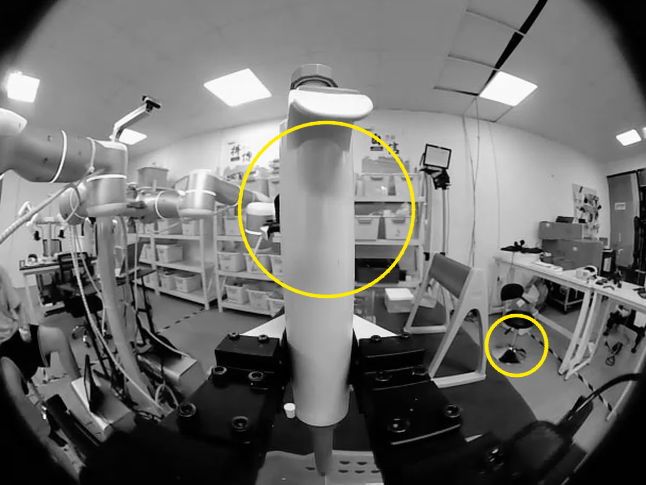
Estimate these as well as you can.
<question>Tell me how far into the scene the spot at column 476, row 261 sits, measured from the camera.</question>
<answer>2.42 m</answer>
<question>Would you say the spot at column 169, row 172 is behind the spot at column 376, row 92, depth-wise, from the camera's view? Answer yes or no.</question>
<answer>Yes</answer>
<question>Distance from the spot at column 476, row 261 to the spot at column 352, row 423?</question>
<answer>2.87 m</answer>
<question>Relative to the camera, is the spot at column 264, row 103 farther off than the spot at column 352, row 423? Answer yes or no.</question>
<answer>Yes</answer>
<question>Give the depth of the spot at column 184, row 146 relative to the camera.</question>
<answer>3.14 m</answer>
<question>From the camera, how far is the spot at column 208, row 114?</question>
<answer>2.46 m</answer>
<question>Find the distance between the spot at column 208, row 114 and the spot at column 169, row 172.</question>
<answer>1.50 m</answer>
